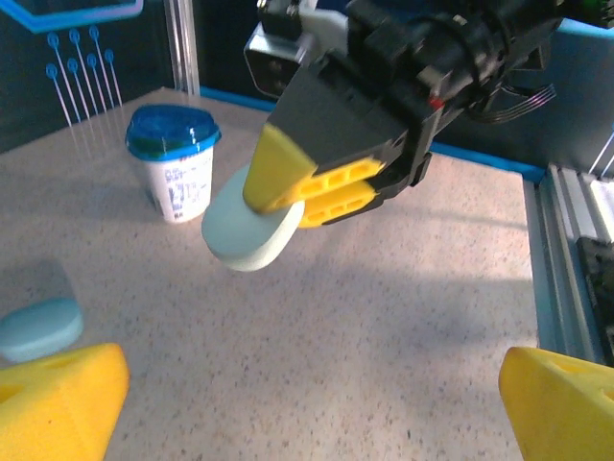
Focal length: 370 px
Seen from the camera, which is farther off, pixel (x=263, y=154) or pixel (x=154, y=267)? Return JSON.
Answer: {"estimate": "pixel (x=154, y=267)"}
the camera and pixel (x=537, y=438) more than 0.18 m apart? Return JSON.
Answer: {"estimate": false}
If you stretched a string from pixel (x=263, y=154) straight to pixel (x=359, y=275), how long would it be (m)? Return JSON.
Answer: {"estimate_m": 0.246}
